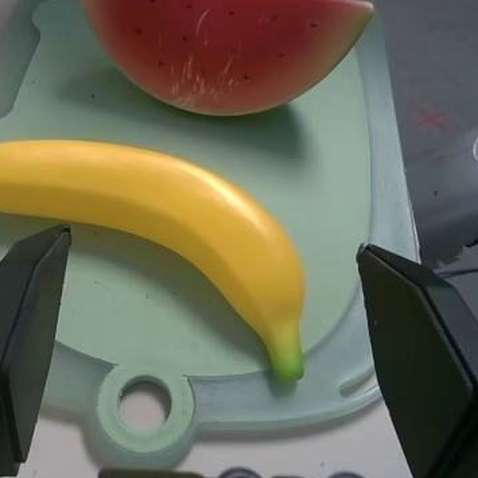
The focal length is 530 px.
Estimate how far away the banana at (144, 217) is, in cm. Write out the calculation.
Actual size: about 13.9 cm
Edges: (11, 141), (301, 306)
Size in pixels = sqrt((301 - 11)^2 + (306 - 141)^2) = 334 px
Depth = focal length * actual size / size in pixels = 530 * 13.9 / 334 = 22.1 cm
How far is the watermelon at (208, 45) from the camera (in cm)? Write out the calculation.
Actual size: about 12.1 cm
Edges: (91, 28), (336, 65)
Size in pixels = sqrt((336 - 91)^2 + (65 - 28)^2) = 248 px
Depth = focal length * actual size / size in pixels = 530 * 12.1 / 248 = 25.9 cm
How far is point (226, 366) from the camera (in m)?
0.213
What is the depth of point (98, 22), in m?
0.262
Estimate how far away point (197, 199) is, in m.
0.220
